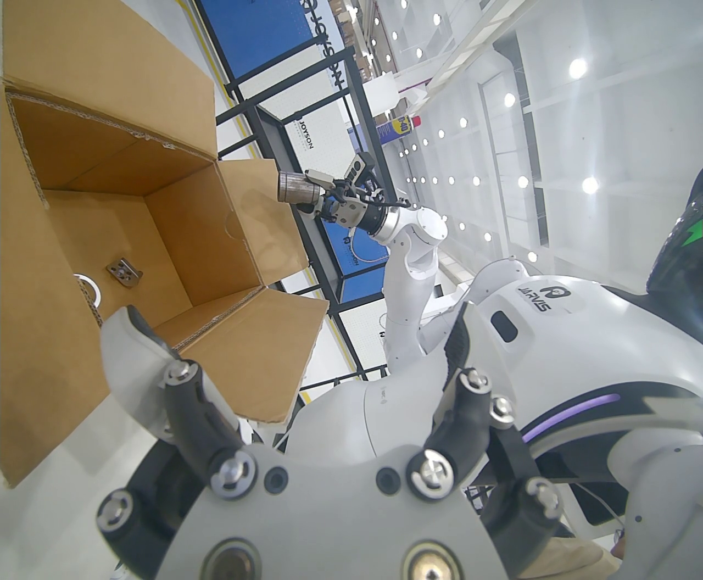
So how far away from us is the block located at (124, 271) in this picture? Answer in a sentence.
The block located at (124, 271) has a depth from the camera of 0.371 m.

How long would a straight line from the spot at (225, 89) to the block located at (124, 271) be? Answer in a sentence.
The direct distance between the spot at (225, 89) and the block located at (124, 271) works out to 3.238 m.

The spot at (122, 436) — depth? Answer in a sentence.
The distance between the lens and the spot at (122, 436) is 0.320 m.

What's the range from the camera to the cylinder located at (293, 187)? Answer in a sentence.
The camera's distance to the cylinder located at (293, 187) comes out to 0.440 m.

Camera-wise, the spot at (225, 89) or the spot at (193, 451), which is closer? Answer in a sentence.
Of the spot at (193, 451) and the spot at (225, 89), the one nearer the lens is the spot at (193, 451).

how far away is the spot at (122, 436) from the cylinder located at (293, 187)
Answer in a sentence.
Measured point to point, the cylinder located at (293, 187) and the spot at (122, 436) are 0.433 m apart.

Looking at this photo, what's the depth of the spot at (276, 55)? Answer in a sentence.
Relative to the camera, the spot at (276, 55) sits at a depth of 2.495 m.

Could you tell me how far apart the spot at (283, 309) and the spot at (330, 120) really are? Answer in a sentence.
The vector from the spot at (283, 309) to the spot at (330, 120) has a length of 3.066 m.

